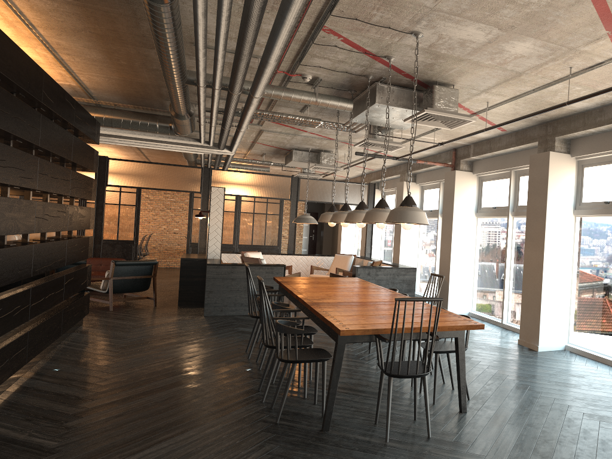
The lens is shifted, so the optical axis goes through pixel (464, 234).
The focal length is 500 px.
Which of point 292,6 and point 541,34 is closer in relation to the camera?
point 292,6

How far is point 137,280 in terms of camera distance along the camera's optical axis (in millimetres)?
8238

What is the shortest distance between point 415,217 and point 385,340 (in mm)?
965

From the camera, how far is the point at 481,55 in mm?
4449

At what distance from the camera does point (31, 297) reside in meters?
4.43

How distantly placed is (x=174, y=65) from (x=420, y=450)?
372cm

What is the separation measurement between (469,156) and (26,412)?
265 inches

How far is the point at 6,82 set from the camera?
12.4 feet

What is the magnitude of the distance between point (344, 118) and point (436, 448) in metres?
5.19

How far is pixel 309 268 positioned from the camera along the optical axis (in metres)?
11.9

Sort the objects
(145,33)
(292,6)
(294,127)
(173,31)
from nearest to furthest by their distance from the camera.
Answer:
1. (292,6)
2. (173,31)
3. (145,33)
4. (294,127)

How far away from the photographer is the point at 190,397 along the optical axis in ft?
13.7

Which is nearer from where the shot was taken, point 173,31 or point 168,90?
point 173,31

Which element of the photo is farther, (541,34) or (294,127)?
(294,127)

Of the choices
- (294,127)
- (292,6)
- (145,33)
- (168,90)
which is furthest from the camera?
(294,127)

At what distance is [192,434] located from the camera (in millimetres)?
3455

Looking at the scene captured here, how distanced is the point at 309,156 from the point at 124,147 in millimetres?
4713

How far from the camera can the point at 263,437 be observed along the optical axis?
348 centimetres

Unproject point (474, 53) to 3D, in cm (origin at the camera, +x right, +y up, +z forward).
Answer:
(9, 160, 440)

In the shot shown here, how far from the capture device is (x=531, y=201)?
6.94m

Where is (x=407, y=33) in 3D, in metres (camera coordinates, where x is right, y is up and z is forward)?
(-0.46, 1.63, 4.05)

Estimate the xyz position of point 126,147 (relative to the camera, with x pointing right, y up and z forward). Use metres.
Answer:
(-7.90, 2.03, 11.64)

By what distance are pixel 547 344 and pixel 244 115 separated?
473cm
